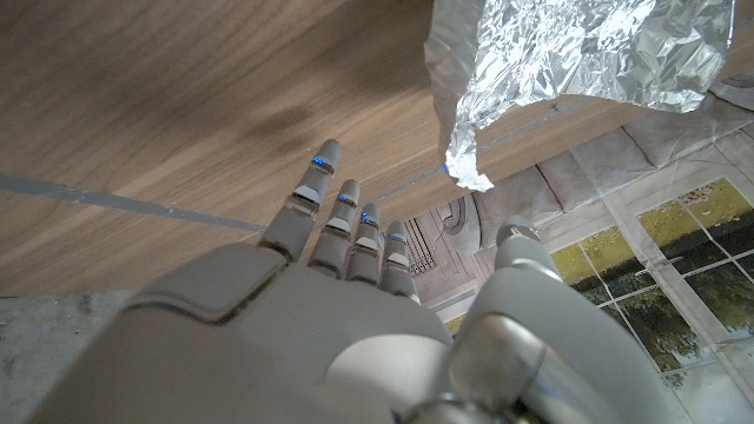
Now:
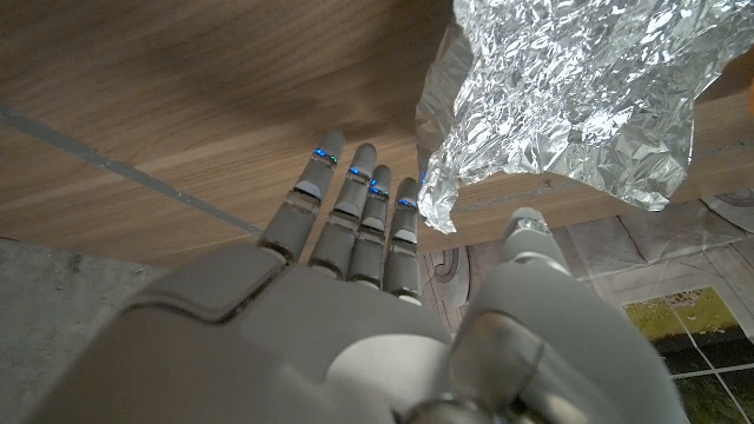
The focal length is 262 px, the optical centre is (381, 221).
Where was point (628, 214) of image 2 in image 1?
[633, 122]
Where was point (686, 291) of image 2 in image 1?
[698, 188]
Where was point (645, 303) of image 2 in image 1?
[657, 209]
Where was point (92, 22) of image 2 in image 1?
out of view
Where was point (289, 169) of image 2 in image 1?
[280, 156]
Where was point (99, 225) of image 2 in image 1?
[96, 261]
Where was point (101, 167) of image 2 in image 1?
[77, 203]
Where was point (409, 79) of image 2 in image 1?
[399, 17]
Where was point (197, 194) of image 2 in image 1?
[189, 207]
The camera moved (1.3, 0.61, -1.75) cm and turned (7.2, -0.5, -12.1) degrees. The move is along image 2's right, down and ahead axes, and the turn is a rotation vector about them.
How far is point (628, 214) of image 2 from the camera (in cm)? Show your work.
Same point in image 1: (633, 122)
Lens distortion: small, but non-square pixels can throw off triangulation
Depth by eye ≈ 59.2 cm
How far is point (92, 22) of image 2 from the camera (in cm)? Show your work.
Same point in image 1: out of view, so can't triangulate
Depth by eye ≈ 12.3 cm
